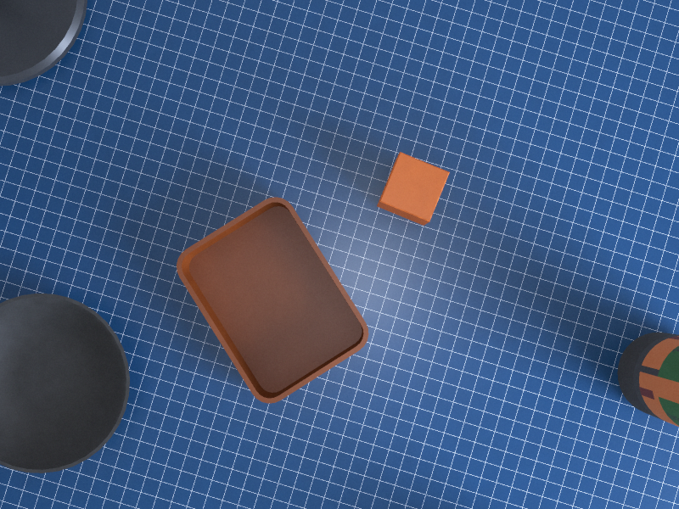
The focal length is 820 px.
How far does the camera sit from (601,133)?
0.76 meters

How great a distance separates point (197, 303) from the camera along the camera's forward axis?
27.96 inches

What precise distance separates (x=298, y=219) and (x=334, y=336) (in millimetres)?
115

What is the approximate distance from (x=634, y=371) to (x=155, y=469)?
17.09 inches

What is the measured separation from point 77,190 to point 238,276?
168mm

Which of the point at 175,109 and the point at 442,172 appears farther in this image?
the point at 175,109

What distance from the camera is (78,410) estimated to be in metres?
0.74

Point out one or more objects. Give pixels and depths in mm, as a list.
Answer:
- bowl (57,383): 742 mm

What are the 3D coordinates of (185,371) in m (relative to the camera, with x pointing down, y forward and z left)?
(0.107, 0.748, 0.141)

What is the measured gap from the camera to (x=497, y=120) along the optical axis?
759 millimetres

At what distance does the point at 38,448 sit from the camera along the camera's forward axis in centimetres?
72.9

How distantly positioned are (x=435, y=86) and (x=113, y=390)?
1.323ft

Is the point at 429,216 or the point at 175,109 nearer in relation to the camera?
the point at 429,216

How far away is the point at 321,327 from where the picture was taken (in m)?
0.75

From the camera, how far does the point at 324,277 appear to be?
749mm

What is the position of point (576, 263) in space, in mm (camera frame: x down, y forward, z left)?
(8, 755, -218)

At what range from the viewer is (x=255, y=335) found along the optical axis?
0.75m
